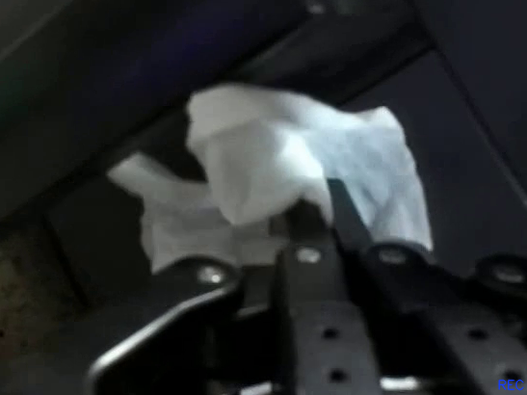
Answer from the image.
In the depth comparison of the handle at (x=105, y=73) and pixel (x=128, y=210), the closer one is the handle at (x=105, y=73).
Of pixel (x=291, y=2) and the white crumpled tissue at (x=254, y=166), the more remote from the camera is the white crumpled tissue at (x=254, y=166).
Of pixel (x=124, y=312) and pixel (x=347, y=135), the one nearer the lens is pixel (x=124, y=312).
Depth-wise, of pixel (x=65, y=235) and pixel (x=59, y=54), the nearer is pixel (x=59, y=54).
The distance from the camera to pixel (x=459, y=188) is 16 centimeters.
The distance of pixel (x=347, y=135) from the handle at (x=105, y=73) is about 6 centimeters.
